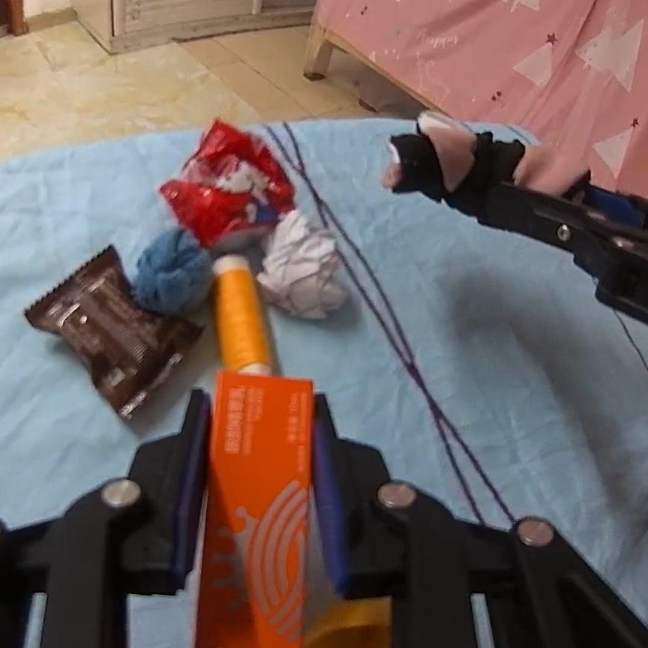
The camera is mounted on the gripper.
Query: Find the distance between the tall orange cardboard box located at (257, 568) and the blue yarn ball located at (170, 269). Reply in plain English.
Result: Around 0.112 m.
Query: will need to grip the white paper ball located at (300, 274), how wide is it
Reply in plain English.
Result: Approximately 0.035 m.
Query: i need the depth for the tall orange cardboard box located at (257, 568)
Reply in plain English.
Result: That's 0.086 m.
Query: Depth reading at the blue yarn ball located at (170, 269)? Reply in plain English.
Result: I'd estimate 0.169 m.
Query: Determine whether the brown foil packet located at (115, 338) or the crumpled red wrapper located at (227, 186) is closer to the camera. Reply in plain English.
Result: The brown foil packet is closer.
